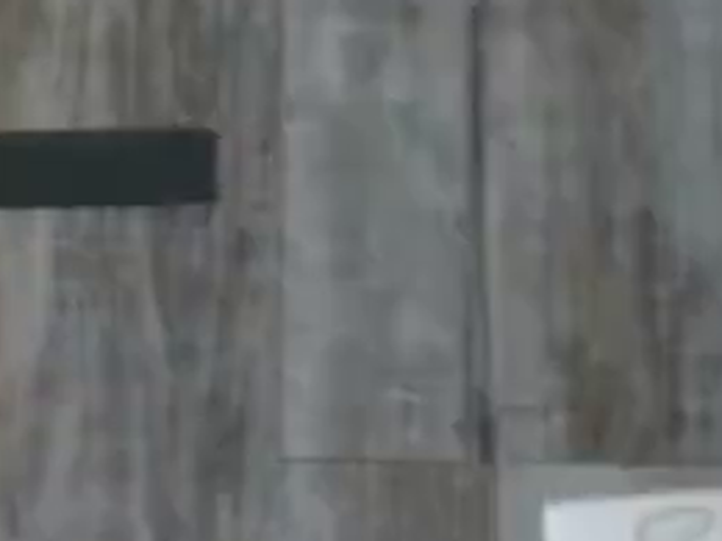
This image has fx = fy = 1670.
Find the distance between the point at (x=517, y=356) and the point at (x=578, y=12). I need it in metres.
0.085 meters.

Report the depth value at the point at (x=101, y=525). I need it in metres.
0.414 meters.

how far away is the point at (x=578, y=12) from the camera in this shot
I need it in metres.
0.412 meters.

